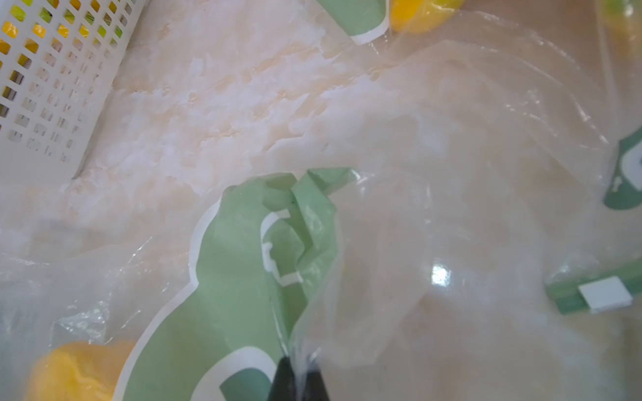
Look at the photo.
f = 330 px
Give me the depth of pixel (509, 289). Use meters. 0.161m
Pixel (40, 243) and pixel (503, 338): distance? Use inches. 12.6in
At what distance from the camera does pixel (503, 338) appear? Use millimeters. 157mm
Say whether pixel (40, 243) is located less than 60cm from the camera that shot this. Yes
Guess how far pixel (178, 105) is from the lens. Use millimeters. 244mm
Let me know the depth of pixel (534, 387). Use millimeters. 150mm
